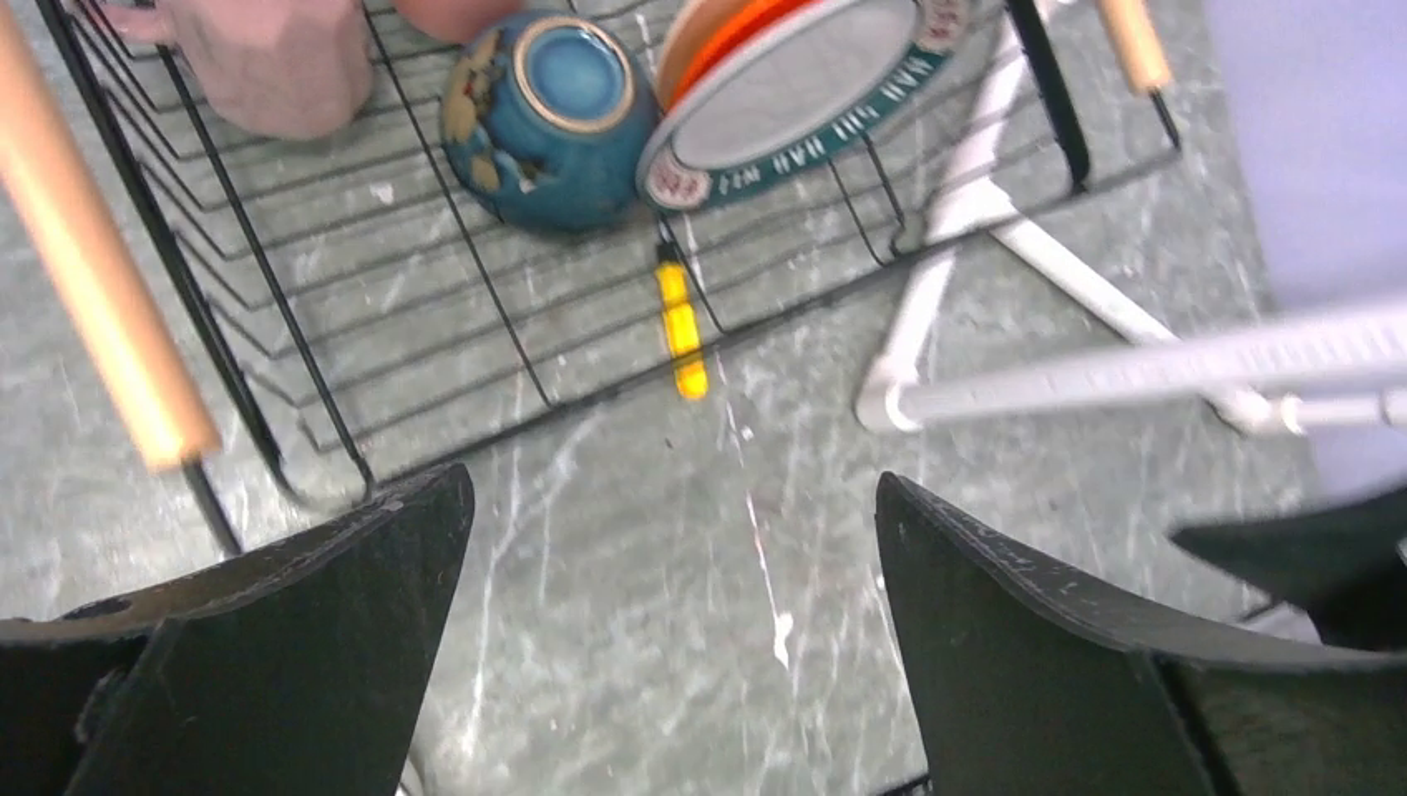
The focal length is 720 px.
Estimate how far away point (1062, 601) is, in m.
0.082
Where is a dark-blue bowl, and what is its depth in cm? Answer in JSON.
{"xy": [550, 111], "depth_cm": 34.9}
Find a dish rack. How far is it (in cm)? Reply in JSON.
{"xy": [397, 322], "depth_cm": 39.6}
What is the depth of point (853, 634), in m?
0.481
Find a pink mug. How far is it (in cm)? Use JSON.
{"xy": [276, 53], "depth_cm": 28.9}
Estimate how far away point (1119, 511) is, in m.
0.585
